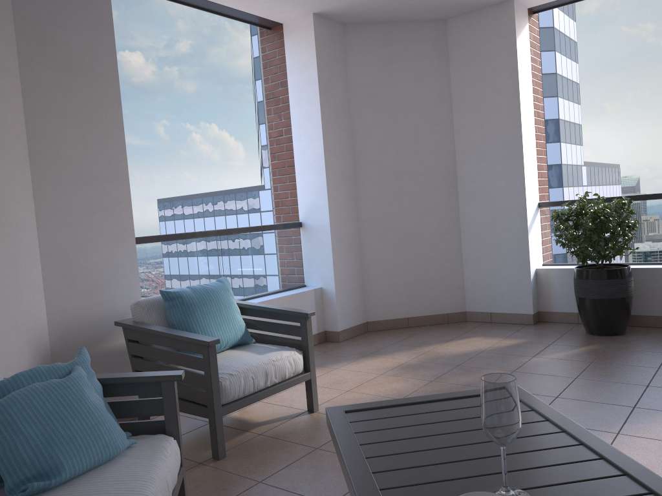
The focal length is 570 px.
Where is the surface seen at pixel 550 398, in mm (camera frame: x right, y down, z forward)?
(1257, 861, 3283)

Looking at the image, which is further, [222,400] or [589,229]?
[589,229]

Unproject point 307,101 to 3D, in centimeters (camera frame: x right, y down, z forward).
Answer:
(-21, -131, 509)

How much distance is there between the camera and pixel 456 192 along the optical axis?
553cm

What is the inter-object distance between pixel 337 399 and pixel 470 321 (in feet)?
7.89

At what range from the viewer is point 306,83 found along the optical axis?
5076mm

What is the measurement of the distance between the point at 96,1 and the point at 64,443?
269 cm

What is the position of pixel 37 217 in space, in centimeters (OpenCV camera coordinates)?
(-158, -16, 307)

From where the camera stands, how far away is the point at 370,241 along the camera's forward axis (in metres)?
5.45

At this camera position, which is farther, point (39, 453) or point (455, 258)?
point (455, 258)

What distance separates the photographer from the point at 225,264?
15.0 ft

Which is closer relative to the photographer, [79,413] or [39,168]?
[79,413]

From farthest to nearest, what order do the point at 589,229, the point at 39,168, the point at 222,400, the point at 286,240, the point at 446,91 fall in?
the point at 446,91
the point at 286,240
the point at 589,229
the point at 39,168
the point at 222,400

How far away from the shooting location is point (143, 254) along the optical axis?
3981mm

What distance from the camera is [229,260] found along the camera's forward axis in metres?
4.59

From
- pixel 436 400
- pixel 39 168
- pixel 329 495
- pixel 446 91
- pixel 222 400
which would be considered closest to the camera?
pixel 436 400

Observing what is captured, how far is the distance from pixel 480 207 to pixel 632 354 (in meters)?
1.92

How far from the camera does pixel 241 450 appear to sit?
9.49 feet

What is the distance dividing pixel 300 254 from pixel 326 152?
966 mm

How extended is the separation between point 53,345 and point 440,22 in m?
4.35

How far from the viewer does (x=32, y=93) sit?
3.07 metres

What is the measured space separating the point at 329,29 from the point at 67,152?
2813 mm

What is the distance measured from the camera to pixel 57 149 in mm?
3170
